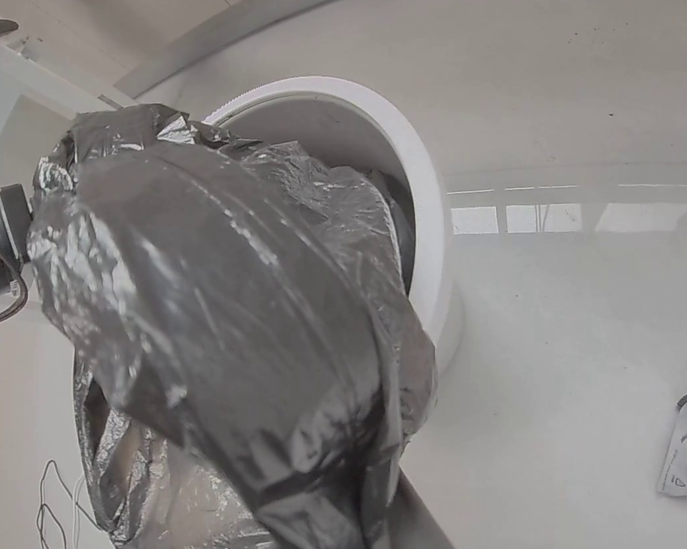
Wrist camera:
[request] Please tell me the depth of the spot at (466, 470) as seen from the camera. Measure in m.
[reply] 0.305 meters
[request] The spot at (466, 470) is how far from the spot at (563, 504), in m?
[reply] 0.105 meters
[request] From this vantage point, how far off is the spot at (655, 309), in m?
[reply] 0.257 meters
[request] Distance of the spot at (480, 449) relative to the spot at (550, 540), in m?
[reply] 0.121 meters
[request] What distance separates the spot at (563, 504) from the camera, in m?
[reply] 0.253 meters
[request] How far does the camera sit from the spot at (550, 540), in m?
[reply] 0.248 meters
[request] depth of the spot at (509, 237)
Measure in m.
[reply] 0.344 meters
